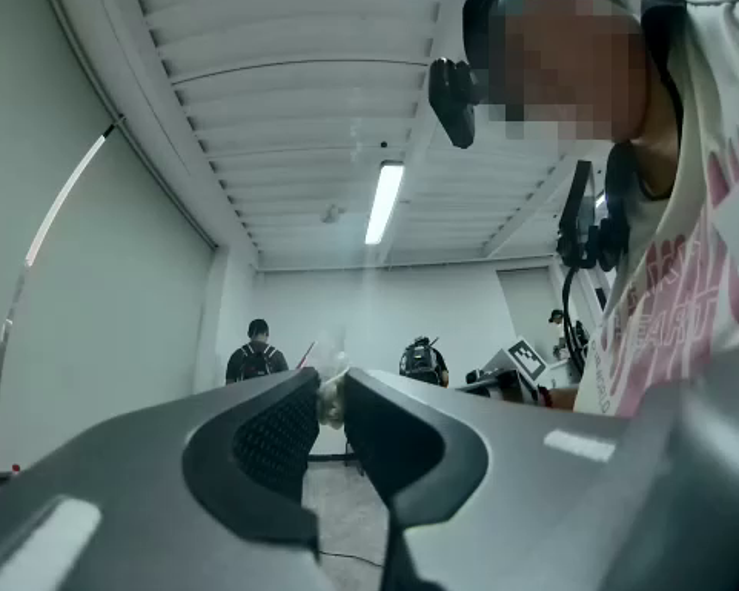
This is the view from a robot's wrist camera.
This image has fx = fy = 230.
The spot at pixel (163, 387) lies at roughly 1.41 m from the camera.
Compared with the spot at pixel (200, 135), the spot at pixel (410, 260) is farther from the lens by 2.47 m.
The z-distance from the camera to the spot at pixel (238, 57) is 0.86 m.
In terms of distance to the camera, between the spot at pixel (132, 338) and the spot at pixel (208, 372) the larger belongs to the spot at pixel (208, 372).
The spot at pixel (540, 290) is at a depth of 4.25 m.
